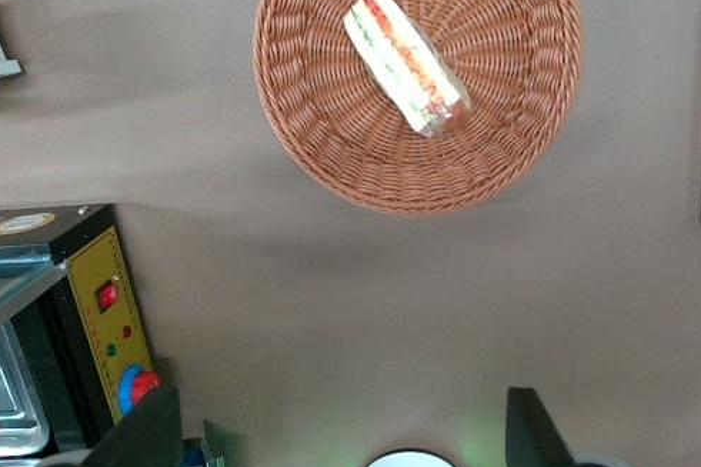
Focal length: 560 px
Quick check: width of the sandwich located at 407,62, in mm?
That'd be about 53 mm.
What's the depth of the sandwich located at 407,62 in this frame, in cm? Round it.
45 cm from the camera.
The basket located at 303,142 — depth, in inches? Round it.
Somewhere near 21 in.
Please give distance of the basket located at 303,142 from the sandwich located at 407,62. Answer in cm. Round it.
I get 14 cm.
